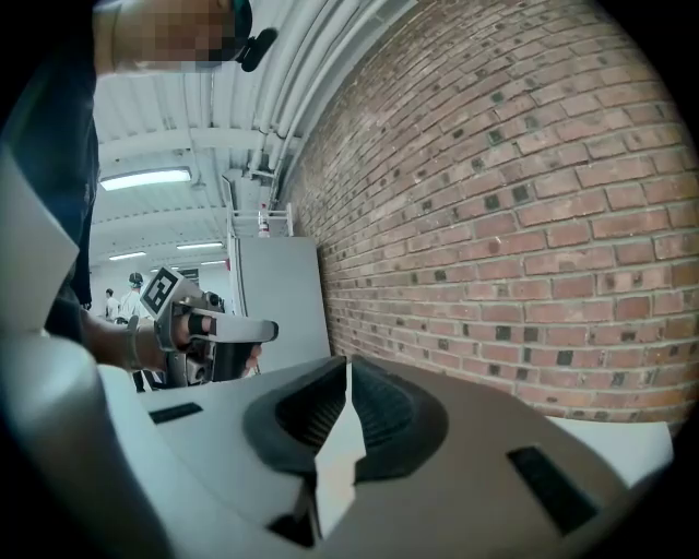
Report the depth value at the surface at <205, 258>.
3.62 m

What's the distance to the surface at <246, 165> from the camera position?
1.79 m

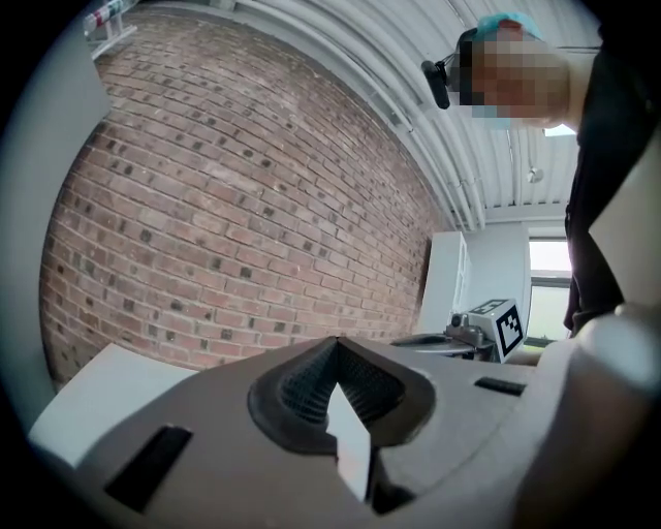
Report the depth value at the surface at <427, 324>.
1.12 m

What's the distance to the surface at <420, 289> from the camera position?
1.32 m

